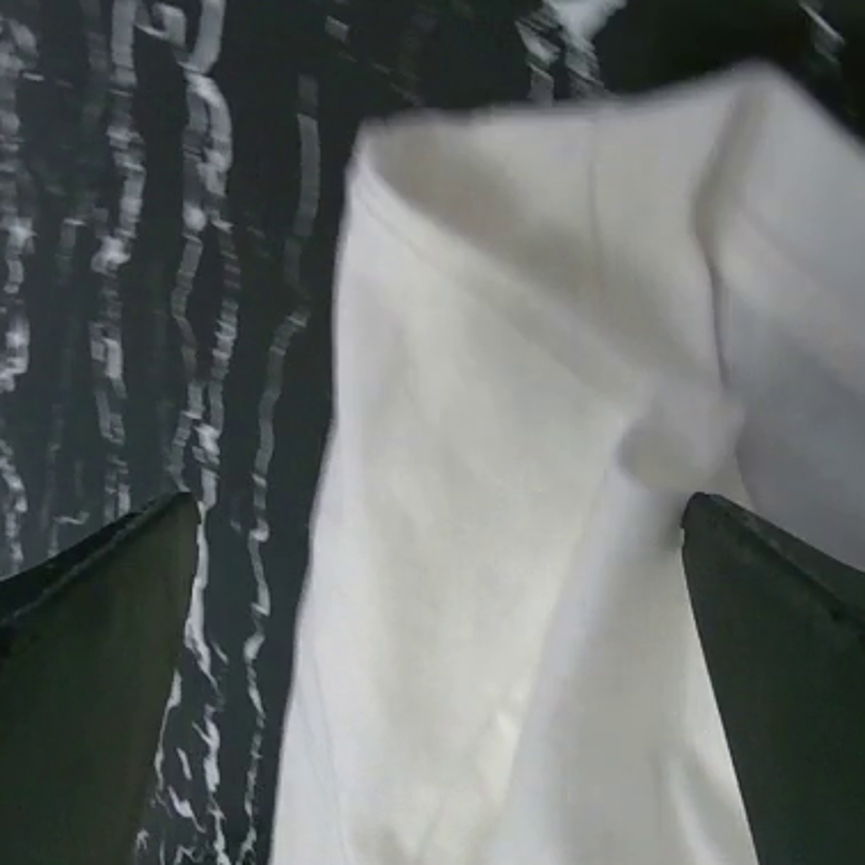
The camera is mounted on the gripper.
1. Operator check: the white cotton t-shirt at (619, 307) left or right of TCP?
right
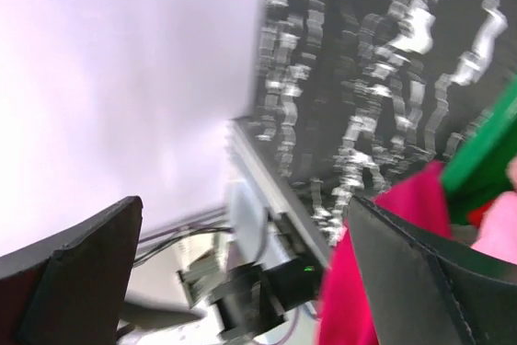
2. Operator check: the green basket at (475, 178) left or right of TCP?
right
